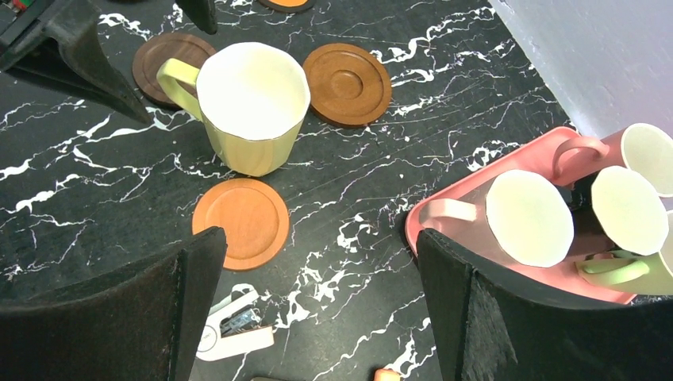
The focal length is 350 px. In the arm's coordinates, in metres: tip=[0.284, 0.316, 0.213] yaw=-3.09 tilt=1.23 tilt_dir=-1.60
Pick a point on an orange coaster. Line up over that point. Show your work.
Orange coaster: at (241, 206)
Where the gripper would land: (281, 281)
Gap right in the picture ≈ -0.043 m
Gap up in the picture ≈ 0.068 m
Picture right, in the arm's axes = (cos(yaw), sin(yaw)) = (cos(-3.09), sin(-3.09)) = (-0.999, -0.052)
Picture up, in the arm's axes = (-sin(yaw), cos(yaw)) = (0.052, -0.999)
Move = gap right × picture right + gap up × picture up = -0.043 × (-0.999, -0.052) + 0.068 × (0.052, -0.999) = (0.046, -0.066) m
New position = tip + move = (0.284, 0.316) + (0.046, -0.066) = (0.330, 0.250) m
Length of the move = √(0.046² + (-0.066)²) = 0.080 m
Lined up already (within 0.02 m)? 0.080 ≥ 0.02, so no
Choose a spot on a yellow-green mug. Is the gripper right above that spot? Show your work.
Yellow-green mug: at (248, 82)
Where the gripper would land: (281, 281)
Gap right in the picture ≈ -0.040 m
Gap up in the picture ≈ 0.132 m
Picture right, in the arm's axes = (cos(yaw), sin(yaw)) = (cos(-3.09), sin(-3.09)) = (-0.999, -0.052)
Picture up, in the arm's axes = (-sin(yaw), cos(yaw)) = (0.052, -0.999)
Move = gap right × picture right + gap up × picture up = -0.040 × (-0.999, -0.052) + 0.132 × (0.052, -0.999) = (0.047, -0.130) m
New position = tip + move = (0.284, 0.316) + (0.047, -0.130) = (0.331, 0.186) m
Length of the move = √(0.047² + (-0.130)²) = 0.138 m
Lined up (within 0.02 m)? 0.138 ≥ 0.02, so no
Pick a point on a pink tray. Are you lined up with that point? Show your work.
Pink tray: at (531, 158)
Where the gripper would land: (281, 281)
Gap right in the picture ≈ 0.309 m
Gap up in the picture ≈ 0.156 m
Picture right, in the arm's axes = (cos(yaw), sin(yaw)) = (cos(-3.09), sin(-3.09)) = (-0.999, -0.052)
Picture up, in the arm's axes = (-sin(yaw), cos(yaw)) = (0.052, -0.999)
Move = gap right × picture right + gap up × picture up = 0.309 × (-0.999, -0.052) + 0.156 × (0.052, -0.999) = (-0.301, -0.172) m
New position = tip + move = (0.284, 0.316) + (-0.301, -0.172) = (-0.017, 0.144) m
Length of the move = √((-0.301)² + (-0.172)²) = 0.347 m
Lined up (within 0.02 m)? 0.347 ≥ 0.02, so no
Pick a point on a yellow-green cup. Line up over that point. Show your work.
Yellow-green cup: at (632, 274)
Where the gripper would land: (281, 281)
Gap right in the picture ≈ 0.319 m
Gap up in the picture ≈ 0.001 m
Picture right, in the arm's axes = (cos(yaw), sin(yaw)) = (cos(-3.09), sin(-3.09)) = (-0.999, -0.052)
Picture up, in the arm's axes = (-sin(yaw), cos(yaw)) = (0.052, -0.999)
Move = gap right × picture right + gap up × picture up = 0.319 × (-0.999, -0.052) + 0.001 × (0.052, -0.999) = (-0.319, -0.018) m
New position = tip + move = (0.284, 0.316) + (-0.319, -0.018) = (-0.035, 0.298) m
Length of the move = √((-0.319)² + (-0.018)²) = 0.320 m
Lined up already (within 0.02 m)? 0.320 ≥ 0.02, so no
